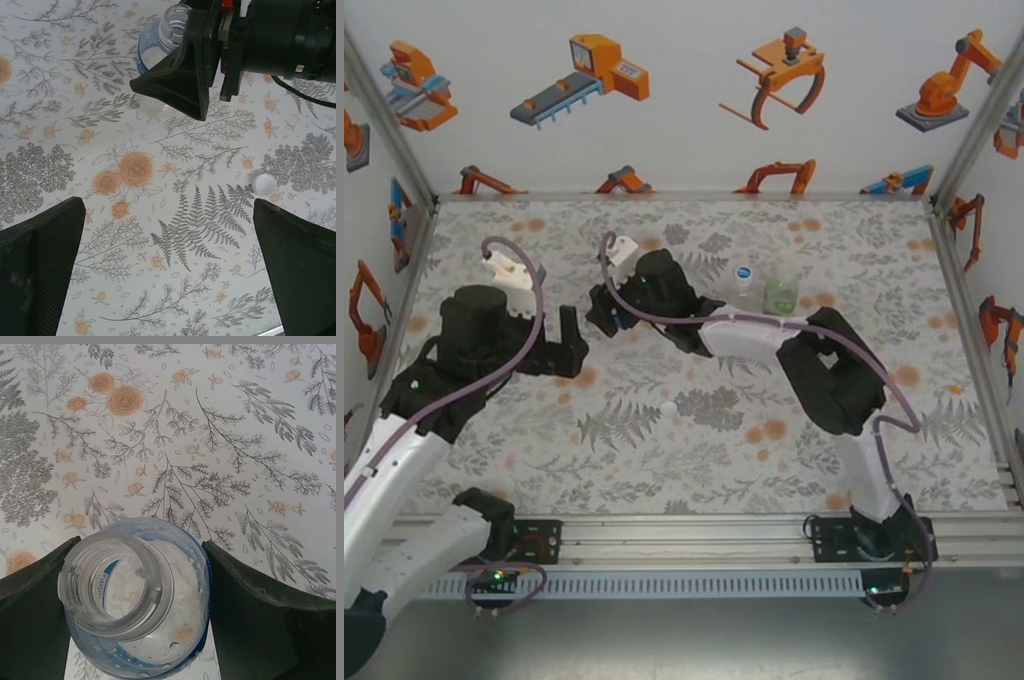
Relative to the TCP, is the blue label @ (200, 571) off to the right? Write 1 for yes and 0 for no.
1

